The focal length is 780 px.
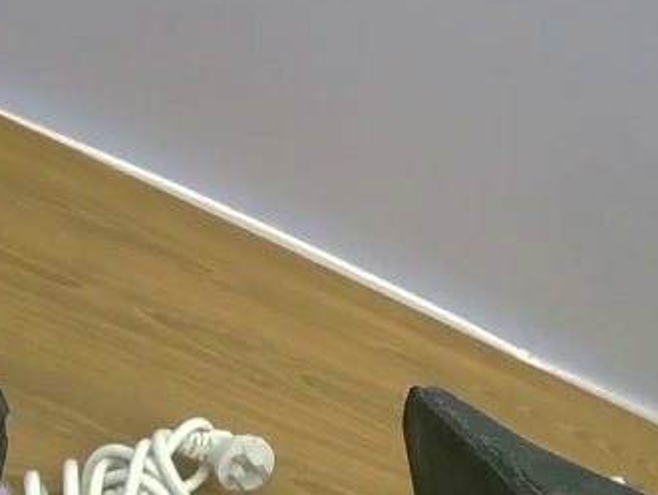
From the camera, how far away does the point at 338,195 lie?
0.675m

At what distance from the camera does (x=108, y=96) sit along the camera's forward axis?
641 mm

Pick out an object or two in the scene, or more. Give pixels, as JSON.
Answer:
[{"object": "coiled white cord", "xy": [134, 488]}]

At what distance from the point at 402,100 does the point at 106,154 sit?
0.252 m

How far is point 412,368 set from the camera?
641 mm

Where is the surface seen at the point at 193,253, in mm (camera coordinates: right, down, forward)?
(-109, 5, 617)

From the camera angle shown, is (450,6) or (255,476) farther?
(450,6)

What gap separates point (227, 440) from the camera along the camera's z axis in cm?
43.1

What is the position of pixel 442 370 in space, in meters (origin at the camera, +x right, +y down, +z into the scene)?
(0.093, 0.104, 0.658)

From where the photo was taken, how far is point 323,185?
0.671 metres

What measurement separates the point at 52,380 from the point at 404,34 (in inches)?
13.81

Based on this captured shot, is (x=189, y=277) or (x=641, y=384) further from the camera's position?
(x=641, y=384)

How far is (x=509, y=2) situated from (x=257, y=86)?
19.3 cm

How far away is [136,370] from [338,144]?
25.8 cm

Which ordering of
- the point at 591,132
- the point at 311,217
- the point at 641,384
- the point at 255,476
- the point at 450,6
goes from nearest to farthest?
the point at 255,476
the point at 450,6
the point at 591,132
the point at 311,217
the point at 641,384

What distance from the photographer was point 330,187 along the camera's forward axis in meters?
0.672

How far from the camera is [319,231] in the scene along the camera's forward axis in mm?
698

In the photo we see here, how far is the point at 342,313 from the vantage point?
0.650m
